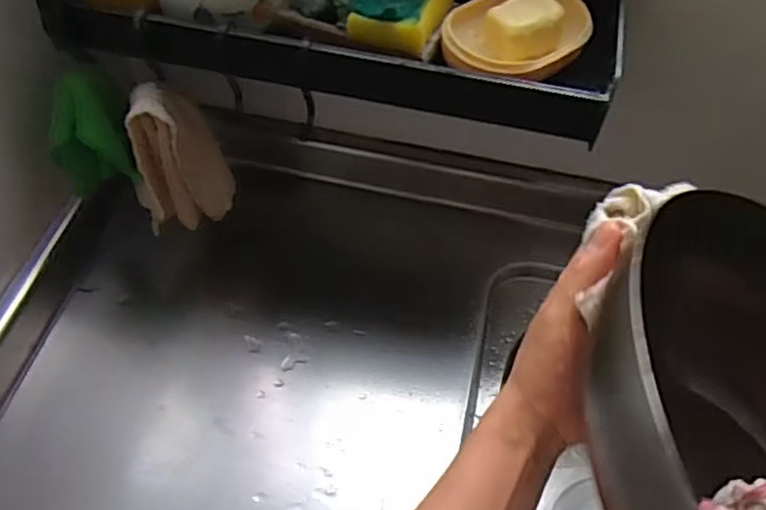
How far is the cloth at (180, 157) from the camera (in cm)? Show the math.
Edge pixels: (133, 89), (197, 228)
True span ≈ 12.7 cm
Apparent span = √((197 − 133)² + (228 − 89)²) = 153 px
Focal length ≈ 650 px
Depth = focal length × true span ÷ apparent span = 650 × 12.7 ÷ 153 = 54.0 cm
